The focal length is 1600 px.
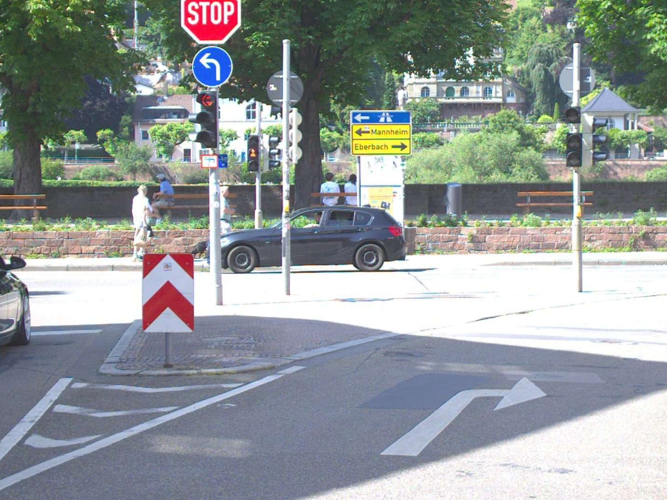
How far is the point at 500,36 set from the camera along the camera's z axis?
4225cm

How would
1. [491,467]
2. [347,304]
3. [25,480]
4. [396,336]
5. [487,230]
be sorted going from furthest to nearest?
[487,230], [347,304], [396,336], [491,467], [25,480]

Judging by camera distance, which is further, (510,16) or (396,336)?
(510,16)

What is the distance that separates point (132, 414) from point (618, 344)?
311 inches

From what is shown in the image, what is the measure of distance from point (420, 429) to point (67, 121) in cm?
3417

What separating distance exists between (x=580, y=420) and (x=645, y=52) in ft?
129

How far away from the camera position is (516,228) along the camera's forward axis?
130ft

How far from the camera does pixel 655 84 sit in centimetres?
5207

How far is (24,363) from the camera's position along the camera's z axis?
55.4ft

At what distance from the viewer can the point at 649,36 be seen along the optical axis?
1828 inches

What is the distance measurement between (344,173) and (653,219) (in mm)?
8068

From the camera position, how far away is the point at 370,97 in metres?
47.6

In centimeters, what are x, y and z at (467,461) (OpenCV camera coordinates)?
(87, 136, 1038)

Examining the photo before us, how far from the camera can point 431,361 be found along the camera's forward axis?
648 inches

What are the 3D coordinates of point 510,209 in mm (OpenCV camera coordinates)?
(5430, -1224, 49140)

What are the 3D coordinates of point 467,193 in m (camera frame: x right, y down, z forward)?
(3.49, -1.46, 41.60)

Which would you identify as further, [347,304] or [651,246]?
[651,246]

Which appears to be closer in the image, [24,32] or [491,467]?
[491,467]

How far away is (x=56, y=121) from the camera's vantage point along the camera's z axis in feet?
146

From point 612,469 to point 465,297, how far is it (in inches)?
587

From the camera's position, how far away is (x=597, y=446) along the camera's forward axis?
1104 centimetres

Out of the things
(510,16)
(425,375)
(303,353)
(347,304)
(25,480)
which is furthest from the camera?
(510,16)

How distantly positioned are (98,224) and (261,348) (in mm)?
23310
